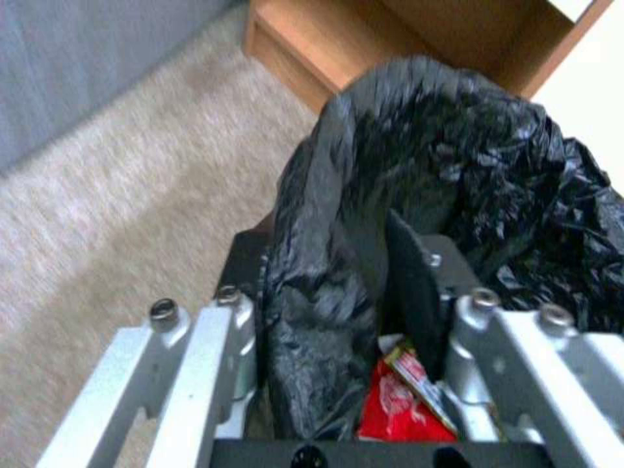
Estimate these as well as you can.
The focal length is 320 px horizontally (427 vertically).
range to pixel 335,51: 55 cm
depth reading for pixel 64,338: 31 cm
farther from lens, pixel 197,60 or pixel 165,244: Pixel 197,60
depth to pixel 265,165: 48 cm
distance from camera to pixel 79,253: 34 cm
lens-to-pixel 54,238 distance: 34 cm
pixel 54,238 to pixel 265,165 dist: 26 cm
